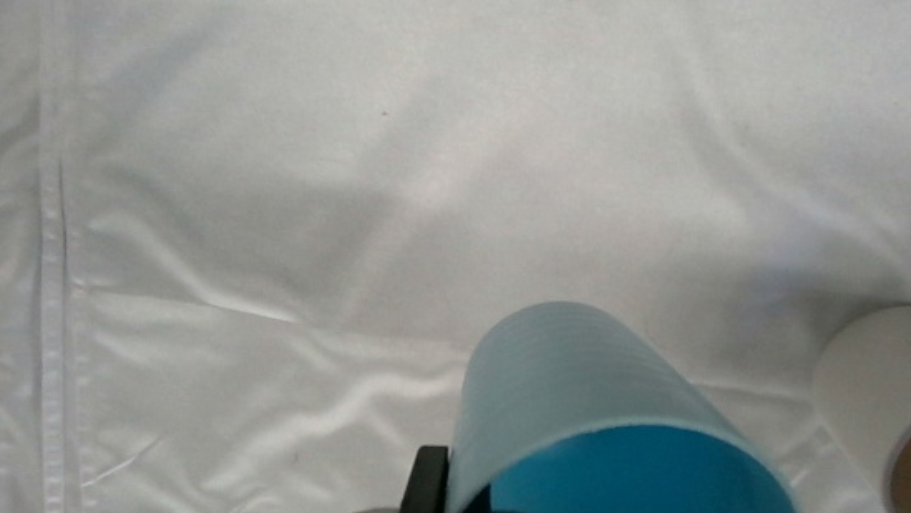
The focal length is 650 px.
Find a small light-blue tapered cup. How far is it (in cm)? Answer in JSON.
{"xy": [633, 460], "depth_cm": 20.0}
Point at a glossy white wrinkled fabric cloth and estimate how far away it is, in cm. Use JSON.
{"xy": [312, 115], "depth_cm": 31.5}
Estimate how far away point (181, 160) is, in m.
0.325
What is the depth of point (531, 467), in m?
0.207
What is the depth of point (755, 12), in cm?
29.0
